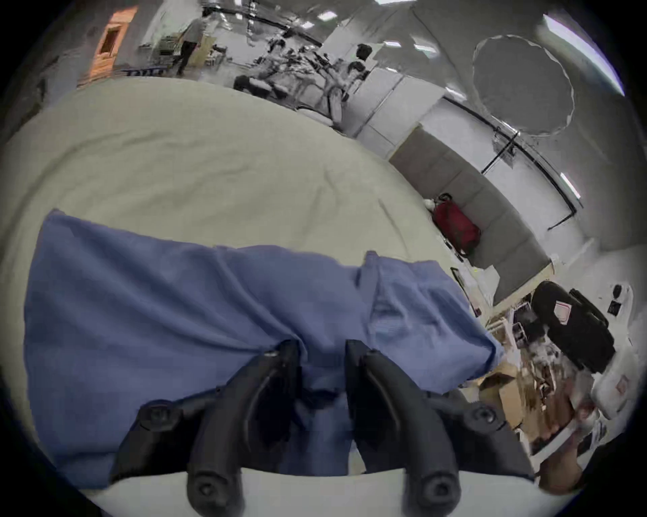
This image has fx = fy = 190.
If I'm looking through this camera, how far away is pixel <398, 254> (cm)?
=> about 31.3 centimeters
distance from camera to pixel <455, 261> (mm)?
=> about 562 millimeters
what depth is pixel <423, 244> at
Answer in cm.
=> about 44.1 centimeters
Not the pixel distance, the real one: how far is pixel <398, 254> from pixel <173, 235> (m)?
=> about 0.314 meters
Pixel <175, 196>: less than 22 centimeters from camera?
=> yes
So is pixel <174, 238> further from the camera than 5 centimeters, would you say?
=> yes
